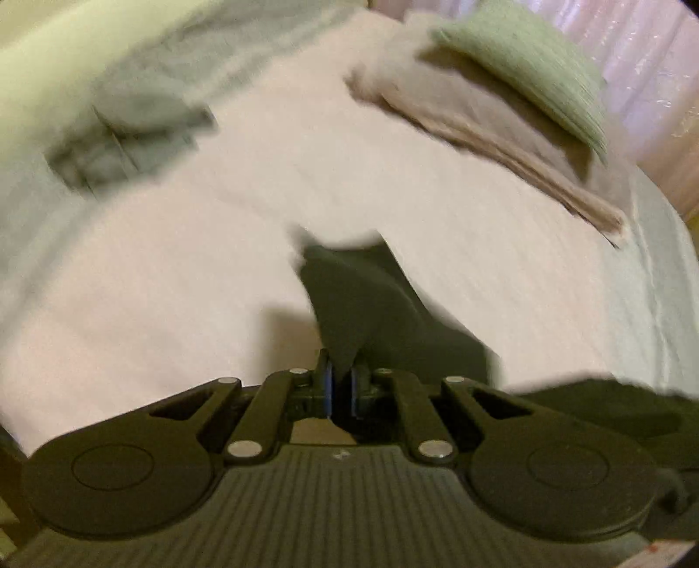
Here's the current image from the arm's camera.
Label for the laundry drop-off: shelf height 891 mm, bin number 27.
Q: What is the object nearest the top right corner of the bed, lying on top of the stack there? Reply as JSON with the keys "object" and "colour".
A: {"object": "pillow", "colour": "light green"}
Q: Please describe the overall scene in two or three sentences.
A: A black two-fingered gripper is over a bed with a pale cover and grey borders, holding a piece of dark cloth. Pillows are stacked at the far end near a sheer curtain. More crumpled fabric lies on the left side of the bed and at the lower right.
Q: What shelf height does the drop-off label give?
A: 891 mm
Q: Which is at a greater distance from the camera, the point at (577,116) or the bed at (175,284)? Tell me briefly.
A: Farther: the point at (577,116)
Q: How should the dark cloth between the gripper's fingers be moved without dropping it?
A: Keep it pinched and lift slowly.
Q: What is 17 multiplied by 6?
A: 102
